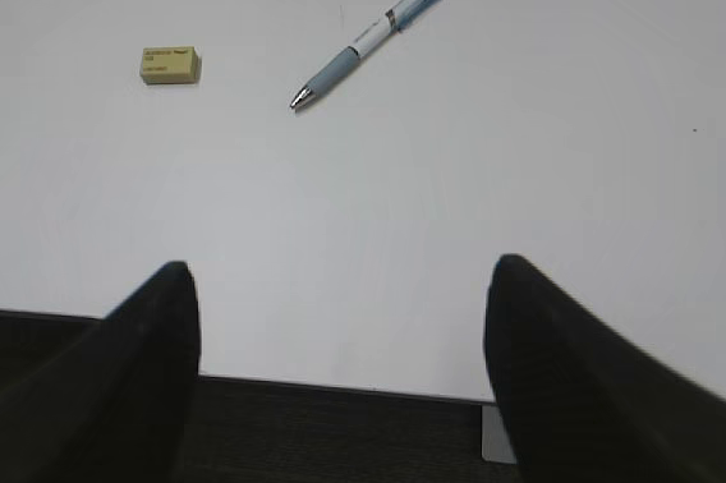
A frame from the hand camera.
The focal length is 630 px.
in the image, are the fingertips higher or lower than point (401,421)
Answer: Higher.
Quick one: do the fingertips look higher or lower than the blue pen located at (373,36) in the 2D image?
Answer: Lower.
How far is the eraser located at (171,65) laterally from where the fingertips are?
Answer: Left by 10.0 centimeters.
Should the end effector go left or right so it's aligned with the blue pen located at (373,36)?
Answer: Right.
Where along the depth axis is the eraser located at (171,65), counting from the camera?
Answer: Approx. 38.6 centimeters.
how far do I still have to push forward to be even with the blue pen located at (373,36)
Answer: Approx. 29.1 centimeters.
